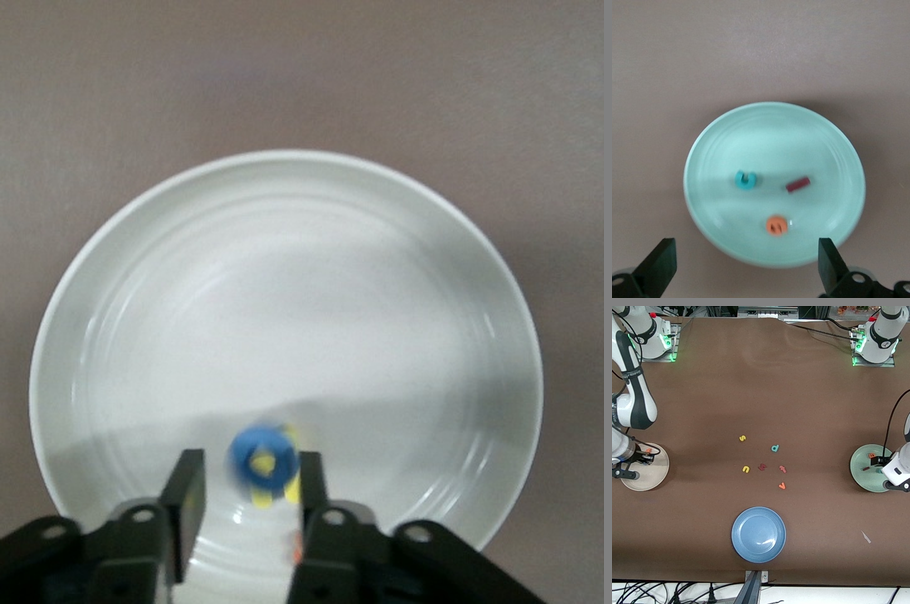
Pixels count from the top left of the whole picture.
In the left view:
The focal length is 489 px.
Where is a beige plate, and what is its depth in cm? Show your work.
Pixel: (283, 279)
Edges: (33, 441), (526, 307)
Apparent size = sqrt((526 - 33)**2 + (441 - 307)**2) = 511 px
Physical size ~ 19.5 cm
Depth = focal length * physical size / apparent size = 489 * 19.5 / 511 = 18.7 cm
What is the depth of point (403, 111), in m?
0.194
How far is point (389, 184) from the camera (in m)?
0.178
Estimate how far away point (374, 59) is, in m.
0.190
